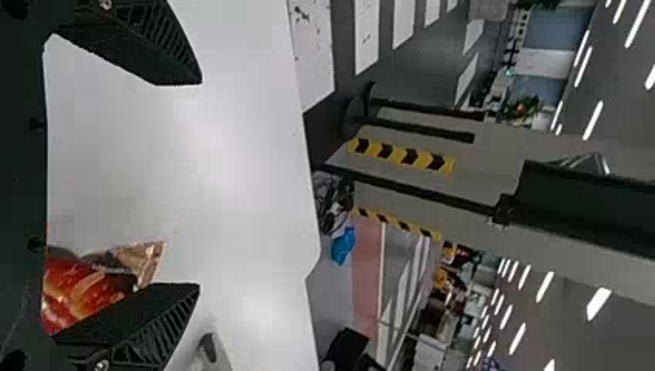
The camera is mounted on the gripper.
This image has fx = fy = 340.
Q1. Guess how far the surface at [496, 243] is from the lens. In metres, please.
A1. roughly 2.409 metres

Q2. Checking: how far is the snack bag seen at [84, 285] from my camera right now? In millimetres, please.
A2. roughly 286 millimetres

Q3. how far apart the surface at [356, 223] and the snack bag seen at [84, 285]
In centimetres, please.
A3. roughly 294.8 centimetres

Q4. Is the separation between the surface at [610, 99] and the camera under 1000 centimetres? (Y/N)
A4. Y

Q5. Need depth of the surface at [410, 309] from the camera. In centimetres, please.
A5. roughly 833.5 centimetres

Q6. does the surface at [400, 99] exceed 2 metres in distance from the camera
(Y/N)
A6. Y

